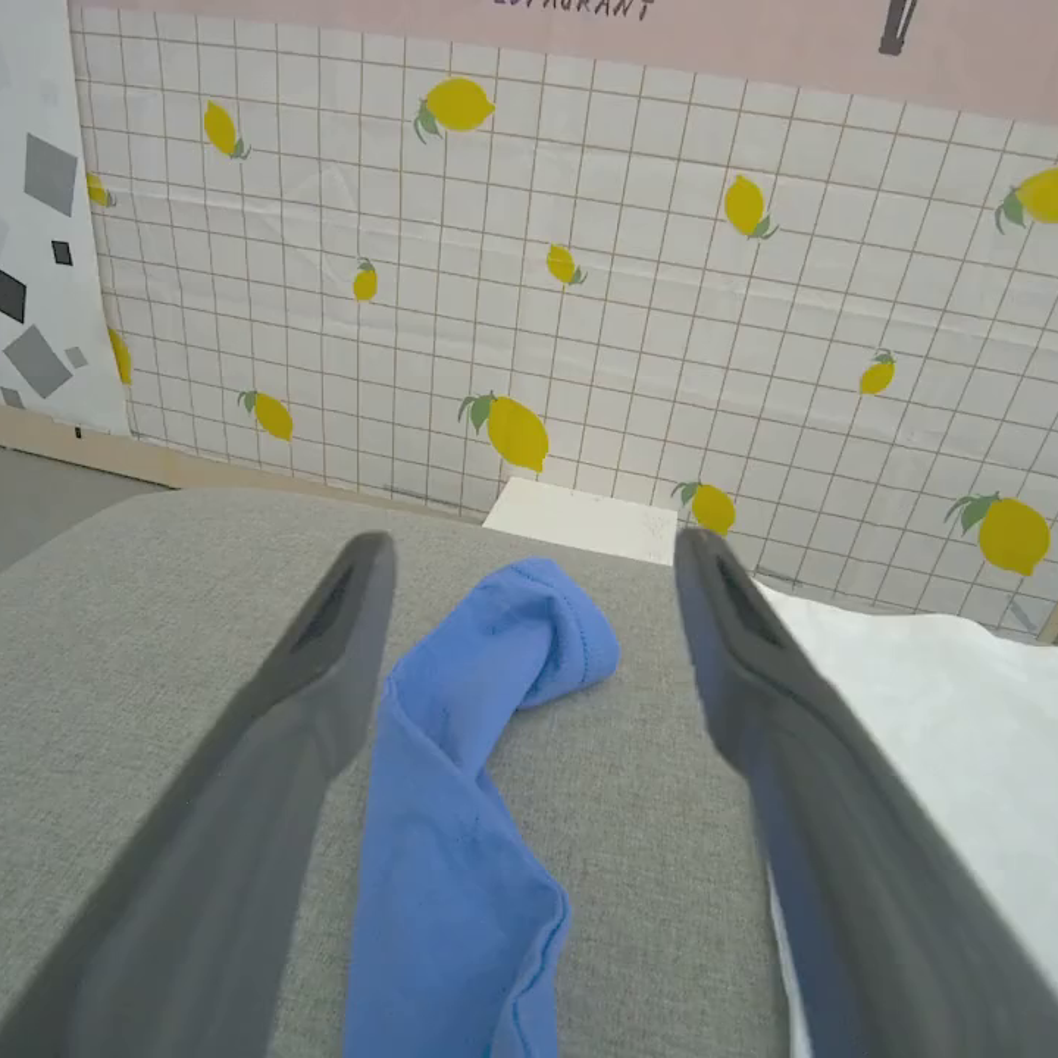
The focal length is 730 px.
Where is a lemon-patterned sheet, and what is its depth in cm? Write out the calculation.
Position in the image: (807, 313)
Opposite edges: (605, 494), (681, 73)
Apparent span = sqrt((681 - 605)^2 + (494 - 73)^2) = 428 px
Physical span: about 46.9 cm
Distance = focal length * physical span / apparent span = 730 * 46.9 / 428 = 80.0 cm
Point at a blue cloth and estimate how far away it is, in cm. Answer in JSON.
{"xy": [460, 916], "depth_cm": 20.0}
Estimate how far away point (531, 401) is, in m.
0.901
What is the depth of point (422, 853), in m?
0.213
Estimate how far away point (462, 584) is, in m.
0.367
